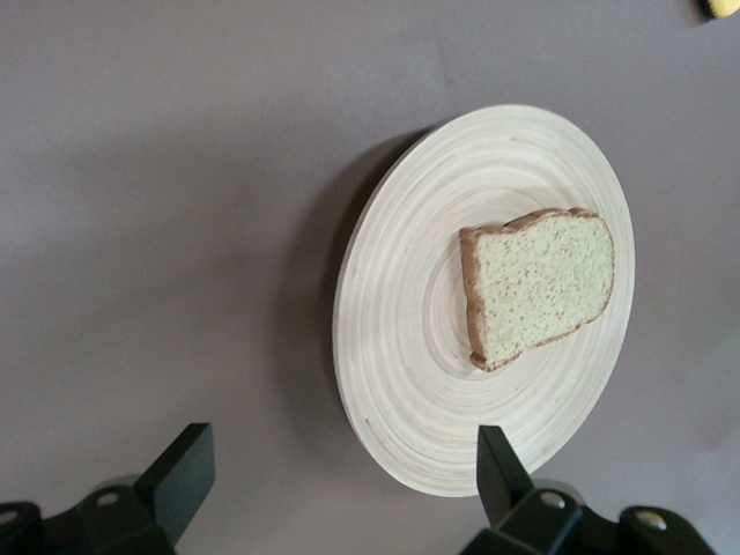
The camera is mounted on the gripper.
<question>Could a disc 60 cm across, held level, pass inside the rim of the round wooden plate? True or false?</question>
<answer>False</answer>
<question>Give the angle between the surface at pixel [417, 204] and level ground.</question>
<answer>21 deg</answer>
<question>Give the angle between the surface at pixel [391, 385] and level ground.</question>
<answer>20 deg</answer>
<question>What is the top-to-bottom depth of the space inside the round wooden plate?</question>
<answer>3 cm</answer>
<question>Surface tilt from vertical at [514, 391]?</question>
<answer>76 deg</answer>
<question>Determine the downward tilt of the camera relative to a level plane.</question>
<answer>60 deg</answer>
